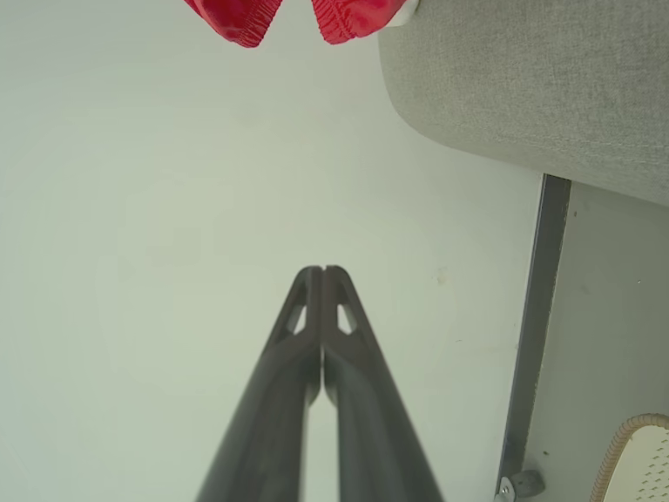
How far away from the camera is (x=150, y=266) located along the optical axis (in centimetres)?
62.6

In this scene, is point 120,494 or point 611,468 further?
point 120,494

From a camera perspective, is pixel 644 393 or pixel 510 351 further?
pixel 510 351

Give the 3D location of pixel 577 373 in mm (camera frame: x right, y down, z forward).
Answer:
(410, 205, 696)

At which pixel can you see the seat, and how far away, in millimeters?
[654,61], 143 millimeters

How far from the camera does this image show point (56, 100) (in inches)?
20.93

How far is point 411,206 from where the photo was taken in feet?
2.133

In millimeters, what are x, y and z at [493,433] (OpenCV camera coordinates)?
(326, 373, 848)

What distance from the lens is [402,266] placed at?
685mm

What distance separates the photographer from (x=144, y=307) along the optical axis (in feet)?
2.122

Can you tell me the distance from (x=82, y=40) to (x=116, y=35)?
0.041m

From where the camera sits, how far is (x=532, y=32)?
0.197 m

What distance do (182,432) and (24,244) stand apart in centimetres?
39.4

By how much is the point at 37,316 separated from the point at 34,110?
0.296 meters

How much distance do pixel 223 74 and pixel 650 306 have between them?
2.080ft

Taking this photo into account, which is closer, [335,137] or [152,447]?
[335,137]

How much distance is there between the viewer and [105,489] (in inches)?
29.74

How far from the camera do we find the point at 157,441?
73.3cm
